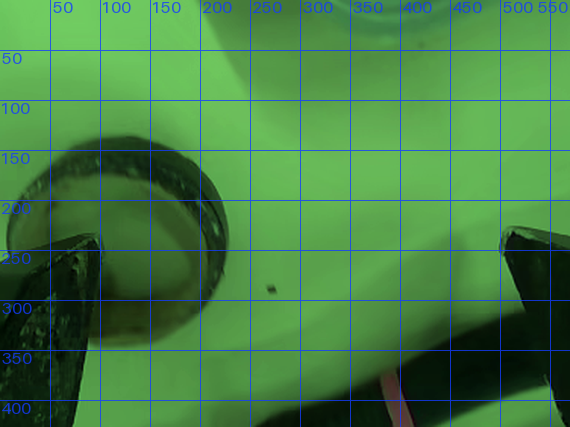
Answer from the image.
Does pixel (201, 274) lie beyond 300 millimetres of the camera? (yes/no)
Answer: no
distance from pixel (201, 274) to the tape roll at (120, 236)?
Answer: 16 millimetres
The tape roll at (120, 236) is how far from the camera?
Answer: 107 millimetres
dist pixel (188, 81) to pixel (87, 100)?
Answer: 18 millimetres
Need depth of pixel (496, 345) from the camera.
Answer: 117 millimetres
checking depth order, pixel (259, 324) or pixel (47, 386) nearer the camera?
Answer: pixel (47, 386)
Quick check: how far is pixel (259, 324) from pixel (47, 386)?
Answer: 54 millimetres
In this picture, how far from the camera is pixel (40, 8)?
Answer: 92 millimetres
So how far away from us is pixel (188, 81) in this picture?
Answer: 98 millimetres
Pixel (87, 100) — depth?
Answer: 99 millimetres
